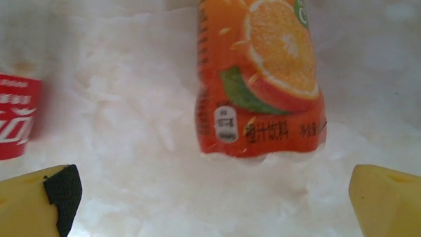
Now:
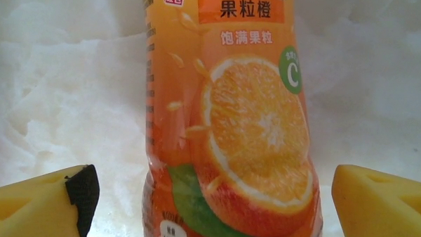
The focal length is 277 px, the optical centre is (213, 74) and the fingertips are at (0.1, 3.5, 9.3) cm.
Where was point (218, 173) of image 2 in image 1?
[256, 70]
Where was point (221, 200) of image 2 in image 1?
[258, 87]
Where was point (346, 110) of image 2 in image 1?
[343, 62]
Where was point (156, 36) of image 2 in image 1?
out of view
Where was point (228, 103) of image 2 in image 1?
[261, 25]
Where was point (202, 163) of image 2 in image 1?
[245, 64]
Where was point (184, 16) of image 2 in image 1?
out of view
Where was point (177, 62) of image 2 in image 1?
[226, 3]
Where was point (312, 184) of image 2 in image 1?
[318, 91]
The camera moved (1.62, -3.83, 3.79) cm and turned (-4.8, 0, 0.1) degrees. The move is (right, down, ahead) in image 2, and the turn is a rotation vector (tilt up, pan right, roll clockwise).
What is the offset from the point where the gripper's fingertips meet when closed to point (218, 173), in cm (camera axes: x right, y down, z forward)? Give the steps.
In image 1: (256, 70)
Lens distortion: small
With the camera's turn undone = (256, 70) rotated by (4.8, 0, -0.1) degrees = (256, 47)
Shift in y = 47 - 173 = -126 px
Pixels from centre = 47 - 74 = -27 px
Depth = (focal length * move down - pixels from centre * move ahead) / shift = (277 * (-3.83) - (-27) * 3.79) / (-126) = (-1060.91 - (-102.33)) / (-126) = -958.58 / (-126) = 7.6 cm
Right of the camera = (x - centre x) * depth / focal length = (218 - 213) * 7.6 / 277 = 0.1 cm
Down from the camera = (y - centre y) * depth / focal length = (173 - 74) * 7.6 / 277 = 2.7 cm
From the fingertips = (right, down, depth) - fingertips = (0.1, 2.7, 7.6) - (0.1, 3.5, 9.3) = (0.0, -0.8, -1.7) cm
Is that point where the fingertips would close? maybe
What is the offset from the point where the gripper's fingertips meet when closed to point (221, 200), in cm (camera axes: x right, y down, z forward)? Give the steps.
In image 1: (258, 87)
Lens distortion: small
With the camera's turn undone = (258, 87) rotated by (4.8, 0, -0.1) degrees = (258, 64)
Shift in y = 64 - 200 = -136 px
Pixels from centre = 64 - 74 = -10 px
Depth = (focal length * move down - pixels from centre * move ahead) / shift = (277 * (-3.83) - (-10) * 3.79) / (-136) = (-1060.91 - (-37.9)) / (-136) = -1023.01 / (-136) = 7.5 cm
Right of the camera = (x - centre x) * depth / focal length = (221 - 213) * 7.5 / 277 = 0.2 cm
Down from the camera = (y - centre y) * depth / focal length = (200 - 74) * 7.5 / 277 = 3.4 cm
From the fingertips = (right, down, depth) - fingertips = (0.2, 3.4, 7.5) - (0.1, 3.5, 9.3) = (0.1, -0.1, -1.8) cm
Is that point where the fingertips would close? yes
